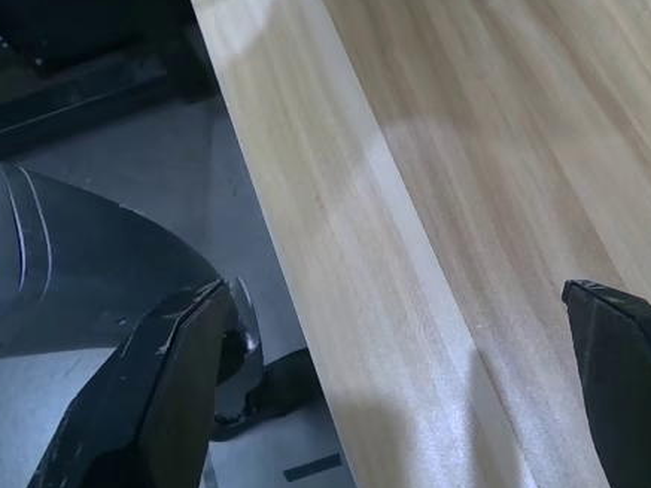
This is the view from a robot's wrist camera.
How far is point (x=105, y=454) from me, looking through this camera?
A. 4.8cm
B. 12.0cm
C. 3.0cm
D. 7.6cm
D
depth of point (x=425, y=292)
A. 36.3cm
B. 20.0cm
B
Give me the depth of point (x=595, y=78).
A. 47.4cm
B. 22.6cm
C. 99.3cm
B
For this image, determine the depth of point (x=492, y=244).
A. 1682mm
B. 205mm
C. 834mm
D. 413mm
B
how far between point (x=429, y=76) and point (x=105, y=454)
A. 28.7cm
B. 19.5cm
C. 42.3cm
B
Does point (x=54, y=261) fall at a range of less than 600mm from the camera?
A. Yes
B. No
A
